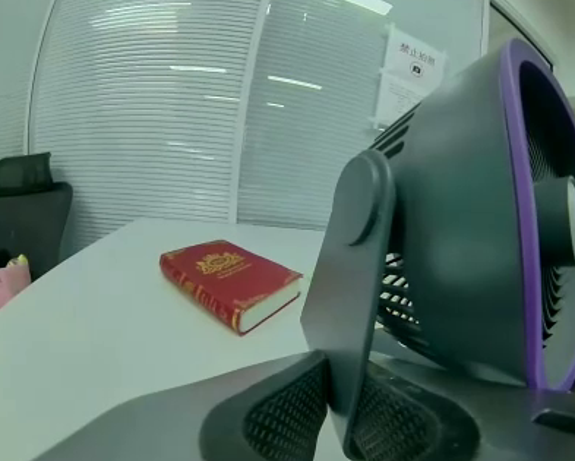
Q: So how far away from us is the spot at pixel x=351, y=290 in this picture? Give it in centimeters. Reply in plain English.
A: That's 9 cm.
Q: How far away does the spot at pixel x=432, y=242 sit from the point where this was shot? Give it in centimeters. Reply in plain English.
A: About 7 cm from the camera.
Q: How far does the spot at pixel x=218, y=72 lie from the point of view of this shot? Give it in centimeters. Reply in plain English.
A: I'd estimate 78 cm.
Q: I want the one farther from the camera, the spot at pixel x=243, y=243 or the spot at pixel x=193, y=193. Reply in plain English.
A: The farther one is the spot at pixel x=193, y=193.
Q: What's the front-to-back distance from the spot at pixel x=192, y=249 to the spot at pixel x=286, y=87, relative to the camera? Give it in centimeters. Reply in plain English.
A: Roughly 30 cm farther from the camera.
